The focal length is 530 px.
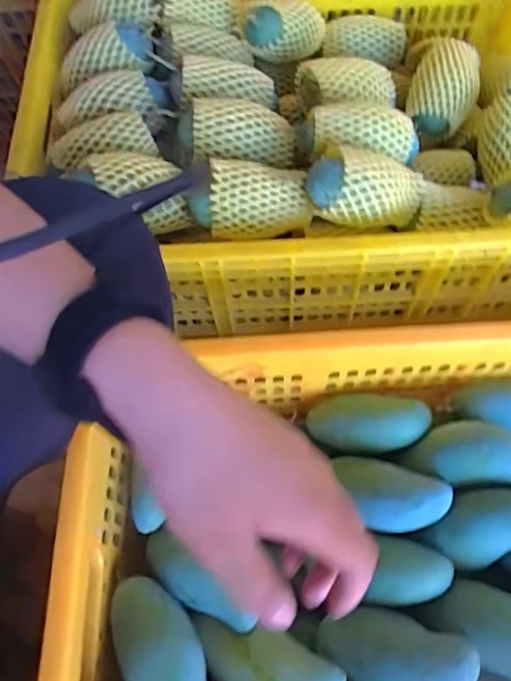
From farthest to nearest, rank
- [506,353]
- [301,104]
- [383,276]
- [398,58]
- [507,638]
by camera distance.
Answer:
[398,58], [301,104], [383,276], [506,353], [507,638]

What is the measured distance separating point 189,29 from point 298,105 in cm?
14.2

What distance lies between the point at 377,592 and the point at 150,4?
627mm

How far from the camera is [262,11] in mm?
575

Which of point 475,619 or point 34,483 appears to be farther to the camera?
point 34,483

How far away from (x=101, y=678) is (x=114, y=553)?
0.291 ft

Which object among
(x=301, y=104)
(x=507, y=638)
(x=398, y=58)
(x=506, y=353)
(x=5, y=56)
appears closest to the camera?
(x=507, y=638)

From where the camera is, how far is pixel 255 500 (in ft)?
0.682

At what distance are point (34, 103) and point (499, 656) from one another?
693mm

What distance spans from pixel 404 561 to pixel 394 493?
52 mm

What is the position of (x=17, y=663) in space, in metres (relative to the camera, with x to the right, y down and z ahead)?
(-0.268, 0.365, 0.613)

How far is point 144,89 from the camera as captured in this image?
55.3 centimetres

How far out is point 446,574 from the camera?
0.412m

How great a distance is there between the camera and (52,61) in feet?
1.945

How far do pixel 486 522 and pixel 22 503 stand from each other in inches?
21.63

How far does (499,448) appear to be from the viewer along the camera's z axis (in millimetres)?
439

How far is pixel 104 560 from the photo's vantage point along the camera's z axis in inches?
16.85

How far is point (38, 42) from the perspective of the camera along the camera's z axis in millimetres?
586

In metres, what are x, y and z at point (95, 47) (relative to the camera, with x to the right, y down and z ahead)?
(-0.169, -0.312, 0.571)

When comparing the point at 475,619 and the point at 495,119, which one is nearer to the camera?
the point at 475,619

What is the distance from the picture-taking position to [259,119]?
1.670ft

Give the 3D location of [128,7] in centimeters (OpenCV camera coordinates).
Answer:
(-13.7, -36.5, 58.7)

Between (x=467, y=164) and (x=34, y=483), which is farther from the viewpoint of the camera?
(x=34, y=483)
